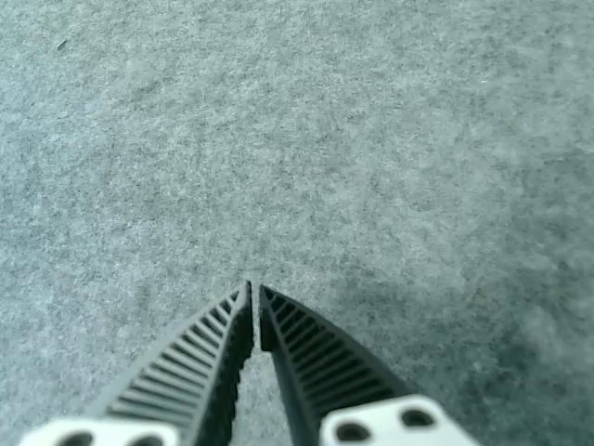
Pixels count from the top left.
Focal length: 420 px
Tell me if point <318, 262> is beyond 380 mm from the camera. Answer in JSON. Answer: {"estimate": false}
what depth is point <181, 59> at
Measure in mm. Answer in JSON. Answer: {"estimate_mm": 259}
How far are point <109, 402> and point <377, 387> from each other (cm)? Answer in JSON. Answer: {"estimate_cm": 5.3}
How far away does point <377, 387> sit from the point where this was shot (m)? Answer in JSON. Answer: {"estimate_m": 0.085}
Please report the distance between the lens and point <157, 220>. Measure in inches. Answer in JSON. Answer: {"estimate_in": 8.4}
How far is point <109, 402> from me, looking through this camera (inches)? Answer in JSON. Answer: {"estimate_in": 3.2}
